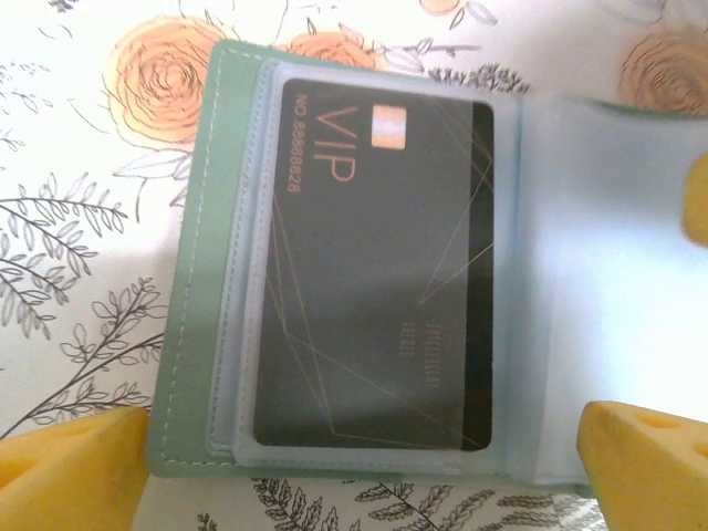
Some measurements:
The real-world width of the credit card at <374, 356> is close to 53 millimeters.
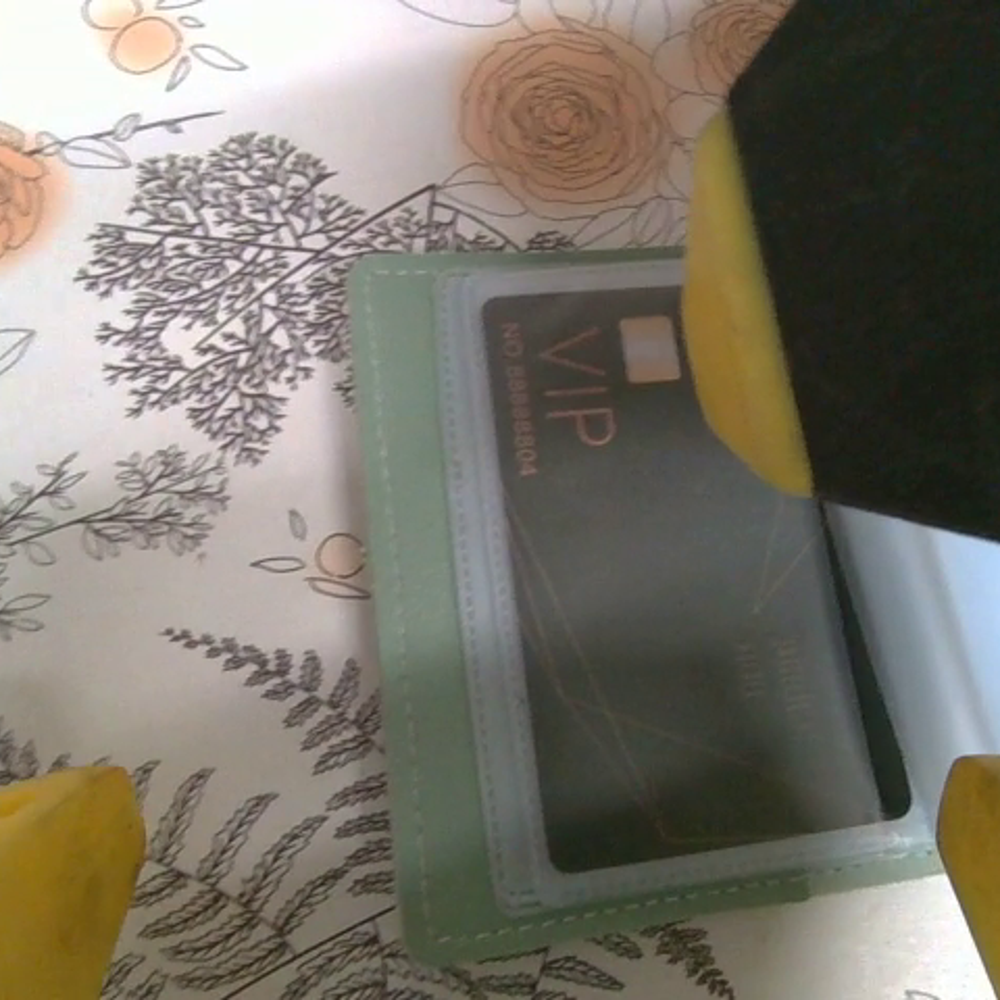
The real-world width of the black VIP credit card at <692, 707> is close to 49 millimeters.
